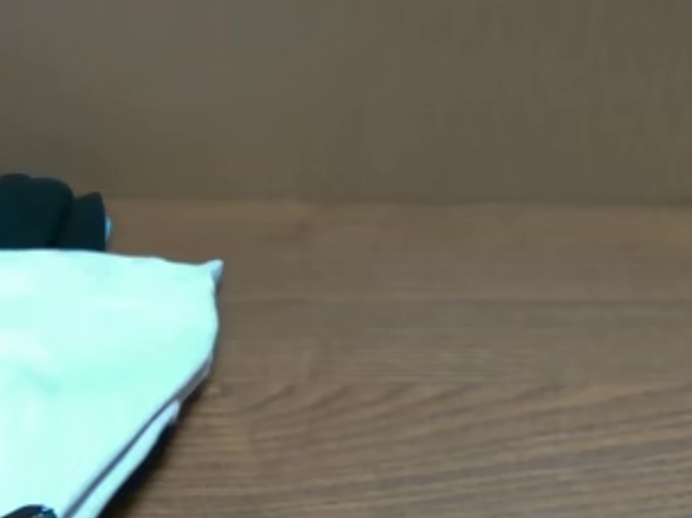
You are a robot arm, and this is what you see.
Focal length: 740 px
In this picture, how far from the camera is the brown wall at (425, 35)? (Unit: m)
0.550

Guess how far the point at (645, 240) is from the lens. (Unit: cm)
54.6

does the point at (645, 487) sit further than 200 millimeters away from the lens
yep

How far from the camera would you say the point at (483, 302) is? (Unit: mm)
473

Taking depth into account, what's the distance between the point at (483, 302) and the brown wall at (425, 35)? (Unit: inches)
8.2

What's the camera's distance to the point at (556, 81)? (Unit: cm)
56.3

